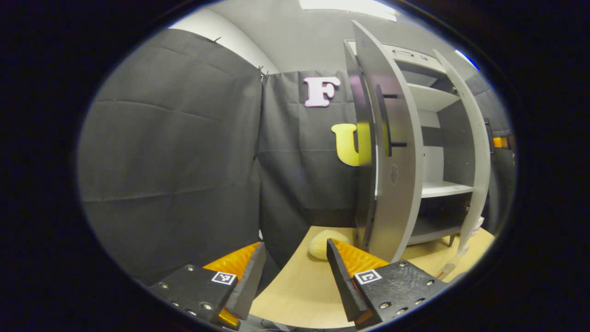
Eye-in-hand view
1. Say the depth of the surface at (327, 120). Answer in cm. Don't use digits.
One hundred seven centimetres.
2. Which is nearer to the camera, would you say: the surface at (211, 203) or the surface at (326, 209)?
The surface at (211, 203).
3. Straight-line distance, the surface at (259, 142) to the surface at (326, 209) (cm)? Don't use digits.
Seventy-eight centimetres.
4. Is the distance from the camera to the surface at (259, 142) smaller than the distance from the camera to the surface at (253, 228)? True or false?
False.
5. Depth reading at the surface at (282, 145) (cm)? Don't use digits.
One hundred twelve centimetres.
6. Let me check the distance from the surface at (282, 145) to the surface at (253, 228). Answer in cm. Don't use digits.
Seventy-six centimetres.
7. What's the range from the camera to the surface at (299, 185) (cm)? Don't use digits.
One hundred eight centimetres.
